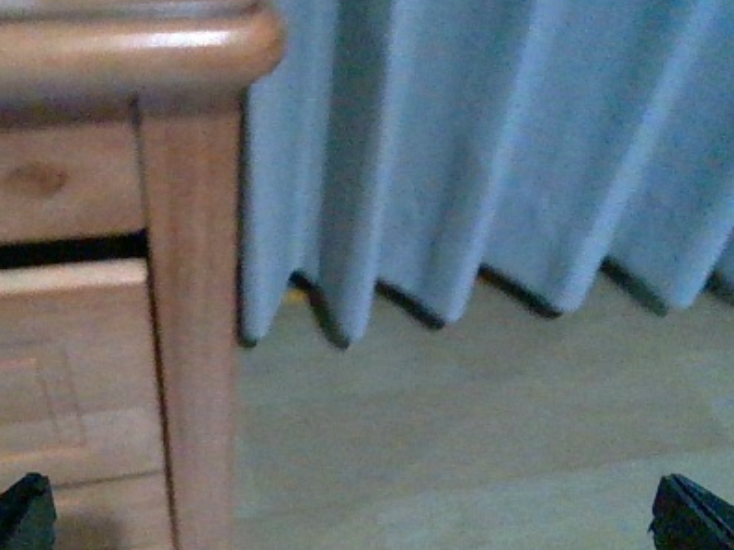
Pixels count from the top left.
Q1. What's the camera's distance to the pale floor at (474,536) (millimetres)? Return JSON.
A1. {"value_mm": 677}

Q2. Give me the depth of the grey curtain at (549,88). I need it in millimetres. Return JSON.
A2. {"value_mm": 714}

Q3. Please report the distance between the lens and the surface at (537,327). I need it in millimetres. Return JSON.
A3. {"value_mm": 886}

Q4. In this picture, how far from the camera is the surface at (348,10) (millimetres)? Return JSON.
A4. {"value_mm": 625}

Q5. Compute the depth of the surface at (632,340) in camera coordinates. I need it in millimetres. Return JSON.
A5. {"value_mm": 889}

